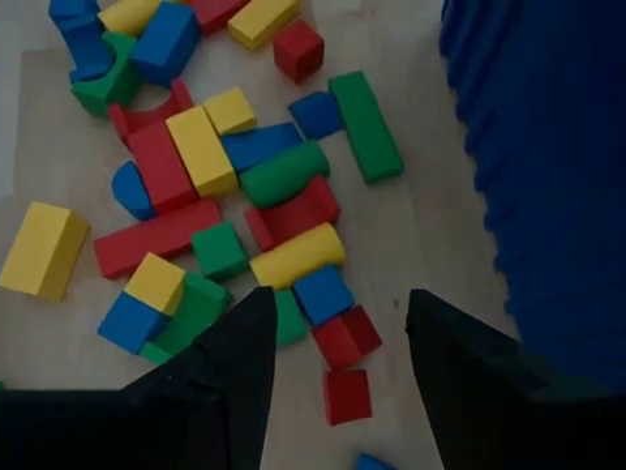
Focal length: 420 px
**Question:** what is distance of the yellow block seen at [52, 233] to the camera
**Answer:** 28.1 centimeters

**Question:** Would a 4 centimeters slot accommodate the green block seen at [380, 163] widthwise?
**Answer:** yes

**Question:** depth of the blue block seen at [168, 41]
**Answer:** 32.9 centimeters

